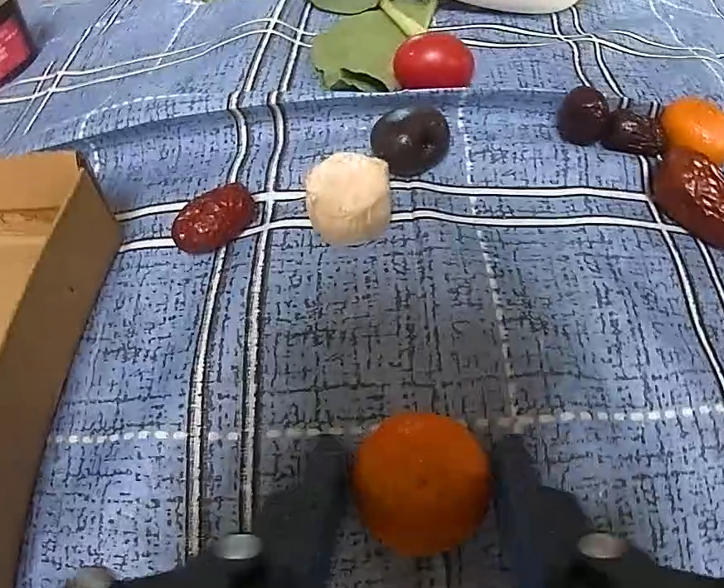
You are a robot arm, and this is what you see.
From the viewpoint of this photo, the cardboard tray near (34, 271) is 12.2 centimeters away.
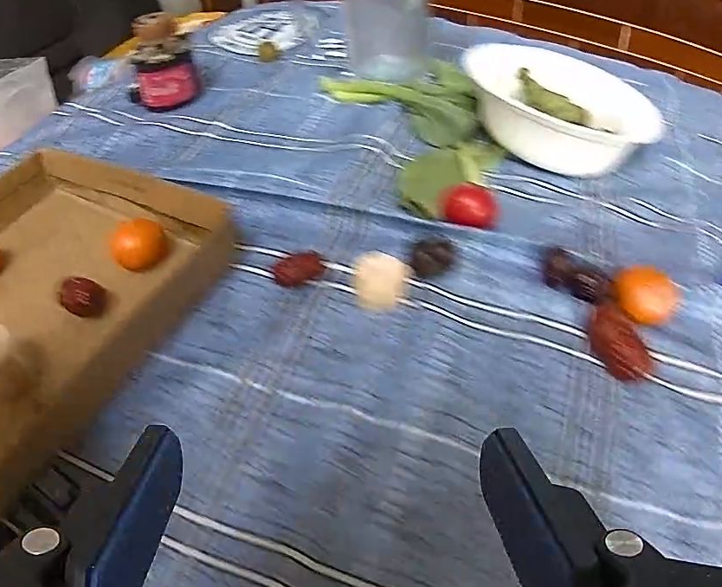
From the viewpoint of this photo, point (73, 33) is 103.5 centimeters away.
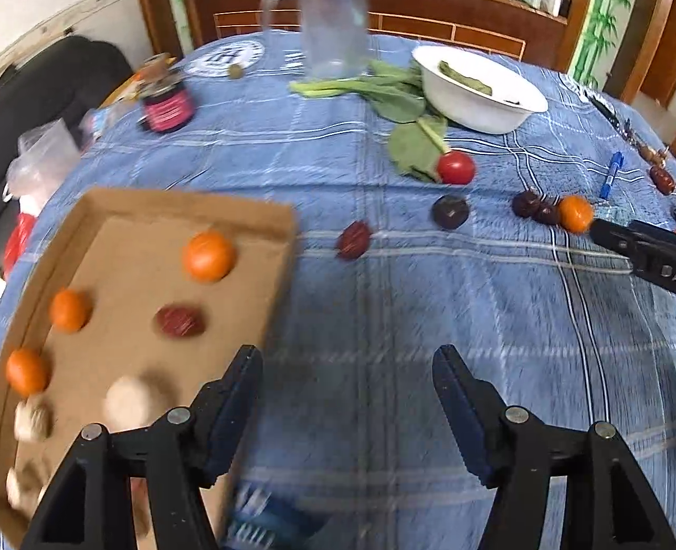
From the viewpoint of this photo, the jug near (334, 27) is 27.0 centimeters away.
